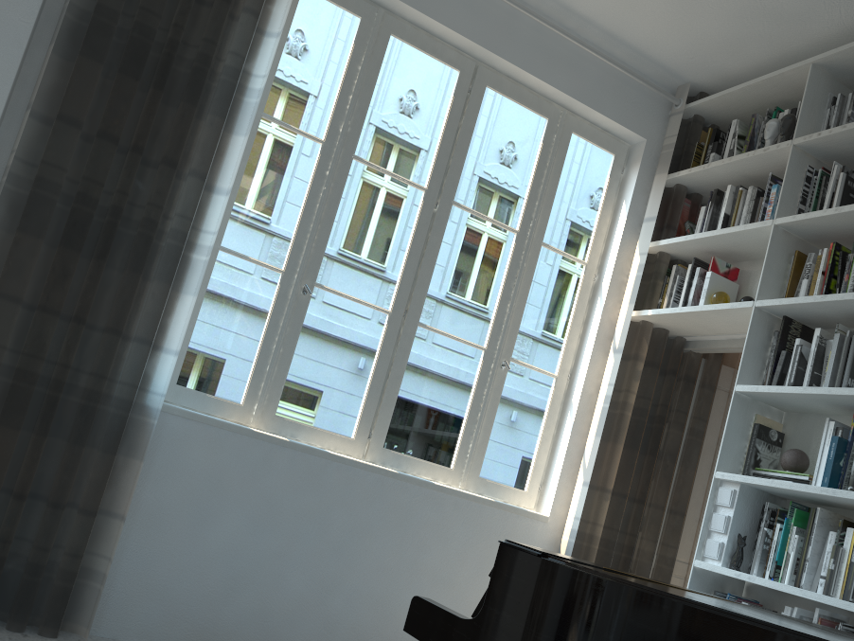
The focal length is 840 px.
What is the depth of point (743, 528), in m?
3.360
